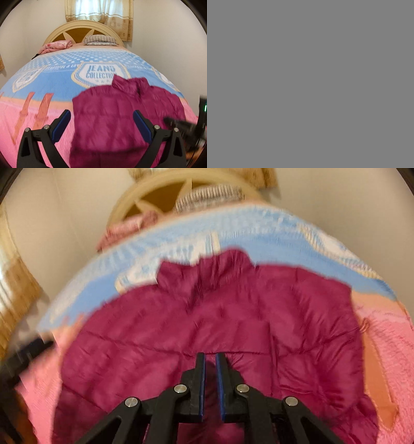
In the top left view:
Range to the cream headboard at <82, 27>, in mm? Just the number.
1199
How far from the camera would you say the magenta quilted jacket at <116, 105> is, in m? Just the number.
0.233
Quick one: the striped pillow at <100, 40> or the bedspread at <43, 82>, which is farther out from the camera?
striped pillow
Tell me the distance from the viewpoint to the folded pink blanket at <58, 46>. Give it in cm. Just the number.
92.2
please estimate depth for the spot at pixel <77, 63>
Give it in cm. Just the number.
52.5
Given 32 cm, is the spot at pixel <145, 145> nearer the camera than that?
yes
